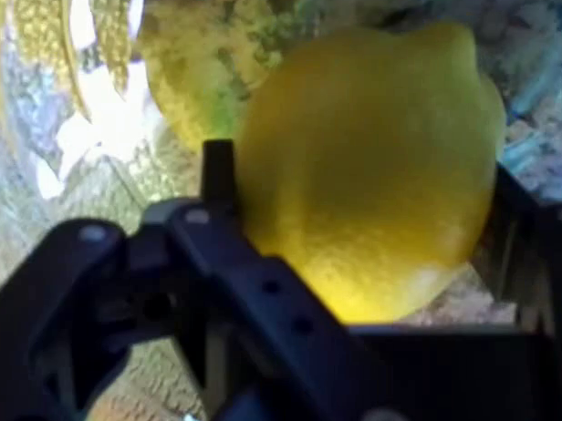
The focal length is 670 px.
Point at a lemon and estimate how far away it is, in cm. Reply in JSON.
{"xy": [374, 126], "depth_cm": 13.6}
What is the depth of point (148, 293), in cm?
11.6
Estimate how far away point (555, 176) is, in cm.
24.8
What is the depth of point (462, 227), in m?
0.138
